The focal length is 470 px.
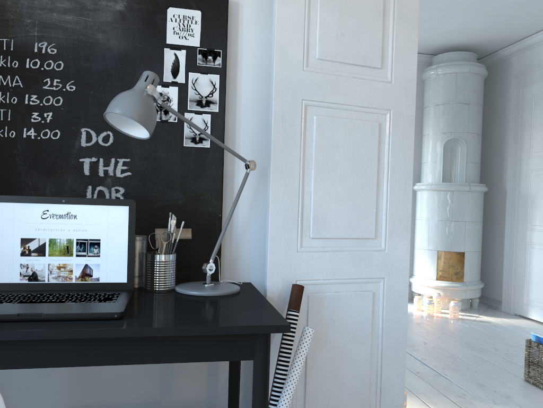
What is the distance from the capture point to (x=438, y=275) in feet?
16.3

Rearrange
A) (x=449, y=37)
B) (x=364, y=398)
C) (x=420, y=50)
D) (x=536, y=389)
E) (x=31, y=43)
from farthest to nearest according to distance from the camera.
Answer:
1. (x=420, y=50)
2. (x=449, y=37)
3. (x=536, y=389)
4. (x=364, y=398)
5. (x=31, y=43)

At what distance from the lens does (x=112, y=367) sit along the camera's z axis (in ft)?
6.21

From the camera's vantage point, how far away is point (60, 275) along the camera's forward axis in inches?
58.4

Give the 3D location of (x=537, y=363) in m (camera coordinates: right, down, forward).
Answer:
(1.65, 0.93, 2.90)

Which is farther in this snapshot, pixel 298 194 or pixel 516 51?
pixel 516 51

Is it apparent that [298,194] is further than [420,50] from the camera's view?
No

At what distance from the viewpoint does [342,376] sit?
1.96m

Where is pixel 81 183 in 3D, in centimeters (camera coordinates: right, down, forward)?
(-73, -11, 179)

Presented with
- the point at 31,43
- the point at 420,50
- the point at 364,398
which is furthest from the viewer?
the point at 420,50

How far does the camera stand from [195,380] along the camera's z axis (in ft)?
6.43

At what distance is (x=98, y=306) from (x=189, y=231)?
540mm

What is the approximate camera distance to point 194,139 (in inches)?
73.9

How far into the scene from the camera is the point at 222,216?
1.97 metres

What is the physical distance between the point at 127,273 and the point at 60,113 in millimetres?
705

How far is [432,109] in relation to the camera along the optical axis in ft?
16.6

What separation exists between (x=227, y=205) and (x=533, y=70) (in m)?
4.12

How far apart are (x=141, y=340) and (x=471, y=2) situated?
4011mm

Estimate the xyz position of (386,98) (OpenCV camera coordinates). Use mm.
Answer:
(488, -486, 1998)

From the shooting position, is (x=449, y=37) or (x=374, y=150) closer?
(x=374, y=150)

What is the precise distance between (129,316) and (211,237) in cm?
67

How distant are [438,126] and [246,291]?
13.2 feet

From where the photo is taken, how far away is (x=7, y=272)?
1.45m
